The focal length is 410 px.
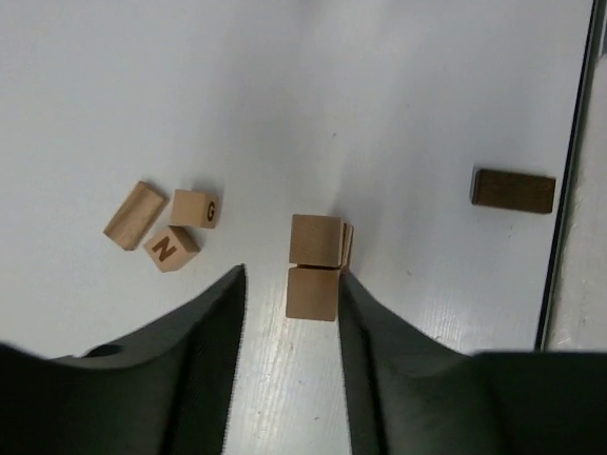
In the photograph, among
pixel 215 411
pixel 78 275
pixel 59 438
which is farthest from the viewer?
pixel 78 275

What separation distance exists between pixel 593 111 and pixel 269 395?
0.366 m

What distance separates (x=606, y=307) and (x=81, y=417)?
38.7 cm

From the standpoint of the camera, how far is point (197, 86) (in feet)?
1.274

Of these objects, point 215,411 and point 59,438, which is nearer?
point 59,438

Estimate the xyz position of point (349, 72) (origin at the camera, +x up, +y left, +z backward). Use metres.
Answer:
(0.139, -0.041, -0.368)

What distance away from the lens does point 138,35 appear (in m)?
0.400

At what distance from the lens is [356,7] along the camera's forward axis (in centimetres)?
37.0

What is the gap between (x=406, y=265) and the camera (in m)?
0.353

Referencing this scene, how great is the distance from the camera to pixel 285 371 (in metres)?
0.363

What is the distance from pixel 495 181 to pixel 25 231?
440mm

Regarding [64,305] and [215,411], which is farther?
[64,305]

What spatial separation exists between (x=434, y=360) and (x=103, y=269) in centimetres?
38.7

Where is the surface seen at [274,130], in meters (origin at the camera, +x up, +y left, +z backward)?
(0.089, 0.026, -0.375)

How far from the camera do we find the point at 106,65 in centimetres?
40.3

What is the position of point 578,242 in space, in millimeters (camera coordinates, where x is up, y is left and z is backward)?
(-12, -223, -330)

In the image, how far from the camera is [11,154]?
41.4 centimetres

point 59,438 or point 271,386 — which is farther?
point 271,386

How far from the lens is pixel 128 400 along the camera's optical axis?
0.173 feet

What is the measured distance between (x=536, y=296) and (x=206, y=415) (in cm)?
32.6

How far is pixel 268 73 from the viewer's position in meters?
0.379

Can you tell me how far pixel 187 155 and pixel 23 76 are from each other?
0.652 feet

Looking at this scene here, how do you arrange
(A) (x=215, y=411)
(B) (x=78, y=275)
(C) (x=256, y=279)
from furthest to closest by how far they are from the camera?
(B) (x=78, y=275) > (C) (x=256, y=279) > (A) (x=215, y=411)
